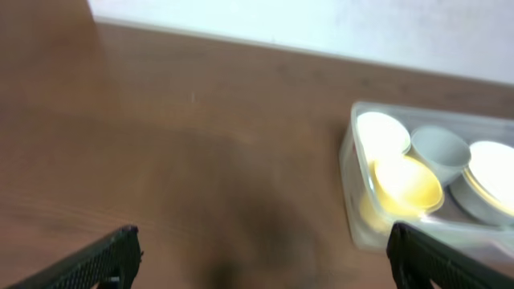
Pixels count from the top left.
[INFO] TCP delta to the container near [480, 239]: 23.9cm to the right; 14.2cm down; 13.5cm forward
